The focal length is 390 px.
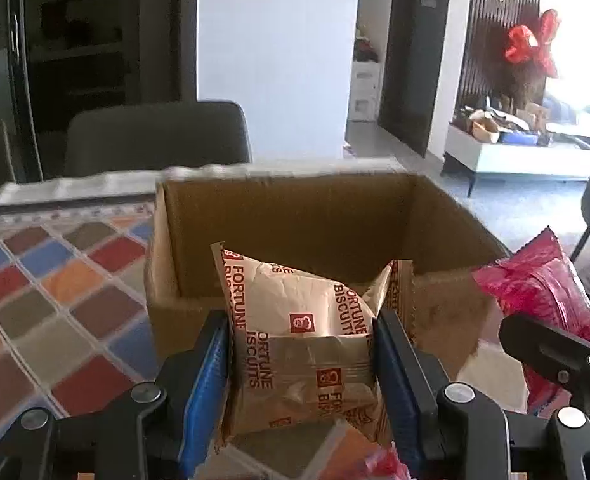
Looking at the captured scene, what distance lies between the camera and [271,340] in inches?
4.09

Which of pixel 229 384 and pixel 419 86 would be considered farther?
pixel 419 86

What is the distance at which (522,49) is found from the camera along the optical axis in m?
2.063

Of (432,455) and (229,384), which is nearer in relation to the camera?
(432,455)

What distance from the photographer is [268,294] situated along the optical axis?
0.110 metres

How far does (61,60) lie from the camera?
8.546ft

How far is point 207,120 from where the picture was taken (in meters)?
0.713

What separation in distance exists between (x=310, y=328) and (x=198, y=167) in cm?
66.2

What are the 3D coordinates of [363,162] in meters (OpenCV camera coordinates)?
(0.138, -0.155, 0.762)

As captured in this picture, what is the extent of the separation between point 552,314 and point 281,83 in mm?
1393

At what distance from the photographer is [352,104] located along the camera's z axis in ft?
11.506

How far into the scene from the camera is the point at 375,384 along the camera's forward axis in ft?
0.350

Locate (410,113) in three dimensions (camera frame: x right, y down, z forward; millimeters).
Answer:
(1021, -1109, 3206)

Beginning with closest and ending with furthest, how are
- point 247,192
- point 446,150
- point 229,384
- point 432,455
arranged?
point 432,455
point 229,384
point 247,192
point 446,150

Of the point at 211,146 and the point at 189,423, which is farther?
the point at 211,146

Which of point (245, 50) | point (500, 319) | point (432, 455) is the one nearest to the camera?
point (432, 455)

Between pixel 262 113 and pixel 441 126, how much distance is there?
1.701 metres

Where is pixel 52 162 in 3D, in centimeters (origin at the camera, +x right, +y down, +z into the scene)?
(-177.4, -54.2, 242.1)

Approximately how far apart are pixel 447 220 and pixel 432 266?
1.93 inches

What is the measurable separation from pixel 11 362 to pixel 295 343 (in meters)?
0.352

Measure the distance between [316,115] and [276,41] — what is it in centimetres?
33.7

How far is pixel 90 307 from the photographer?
1.235ft

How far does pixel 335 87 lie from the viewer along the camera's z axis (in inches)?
56.61
